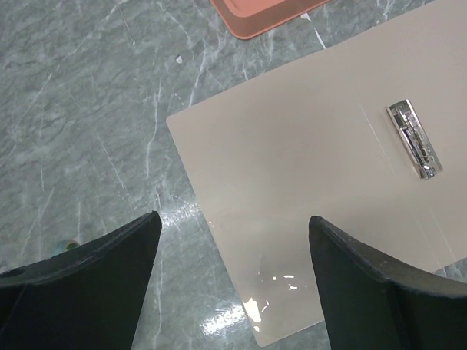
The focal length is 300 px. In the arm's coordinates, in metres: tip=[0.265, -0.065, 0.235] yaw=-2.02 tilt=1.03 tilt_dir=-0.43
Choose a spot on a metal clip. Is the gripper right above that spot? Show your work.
Metal clip: at (412, 133)
Where the gripper would land: (247, 227)
Error right in the picture ~ 0.203 m
Error up in the picture ~ 0.117 m
Picture right, in the arm's axes = (cos(yaw), sin(yaw)) = (cos(-2.02), sin(-2.02)) = (-0.434, -0.901)
Picture up, in the arm's axes = (-sin(yaw), cos(yaw)) = (0.901, -0.434)
Move = error right * picture right + error up * picture up = 0.203 * (-0.434, -0.901) + 0.117 * (0.901, -0.434) = (0.017, -0.234) m
Goal = tip + move = (0.265, -0.065) + (0.017, -0.234) = (0.282, -0.299) m
Length of the move = sqrt(0.017**2 + (-0.234)**2) = 0.235 m
Lined up (within 0.02 m)? 0.235 >= 0.02, so no
